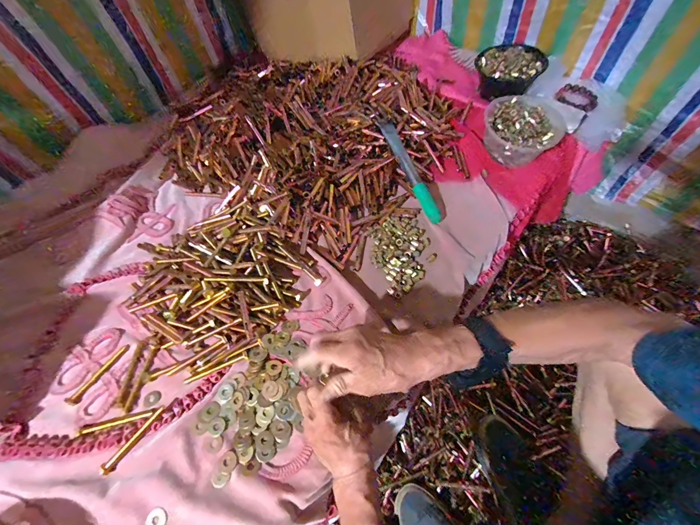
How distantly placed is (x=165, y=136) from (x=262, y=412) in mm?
774

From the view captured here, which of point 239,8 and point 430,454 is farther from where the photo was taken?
point 239,8

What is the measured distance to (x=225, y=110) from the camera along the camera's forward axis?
82.9cm

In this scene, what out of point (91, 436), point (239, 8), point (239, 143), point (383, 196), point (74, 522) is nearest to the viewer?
point (74, 522)

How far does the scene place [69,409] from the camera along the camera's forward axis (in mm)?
477

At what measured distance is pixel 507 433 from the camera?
2.338ft

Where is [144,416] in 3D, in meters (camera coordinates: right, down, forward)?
(-0.303, 0.228, 0.456)

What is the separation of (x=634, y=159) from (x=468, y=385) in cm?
75.6

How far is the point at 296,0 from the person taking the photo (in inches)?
33.77

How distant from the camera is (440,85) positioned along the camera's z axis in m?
0.811

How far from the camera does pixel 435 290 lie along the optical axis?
0.546 metres

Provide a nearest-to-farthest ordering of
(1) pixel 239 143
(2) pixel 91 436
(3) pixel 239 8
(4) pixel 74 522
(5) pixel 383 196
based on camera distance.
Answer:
(4) pixel 74 522, (2) pixel 91 436, (5) pixel 383 196, (1) pixel 239 143, (3) pixel 239 8

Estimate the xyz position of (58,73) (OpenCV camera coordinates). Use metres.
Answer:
(-0.731, -0.473, 0.774)

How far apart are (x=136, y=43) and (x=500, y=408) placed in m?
1.342

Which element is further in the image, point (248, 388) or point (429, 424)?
point (429, 424)

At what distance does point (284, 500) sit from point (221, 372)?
20.1cm

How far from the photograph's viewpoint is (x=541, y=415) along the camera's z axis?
0.737m

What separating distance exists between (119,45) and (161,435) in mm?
966

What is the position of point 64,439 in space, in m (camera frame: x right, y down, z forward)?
(-0.416, 0.258, 0.451)

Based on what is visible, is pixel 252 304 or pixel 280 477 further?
pixel 252 304

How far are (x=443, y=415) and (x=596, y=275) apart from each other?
0.651 meters

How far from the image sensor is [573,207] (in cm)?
109.3

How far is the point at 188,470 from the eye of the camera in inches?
16.59
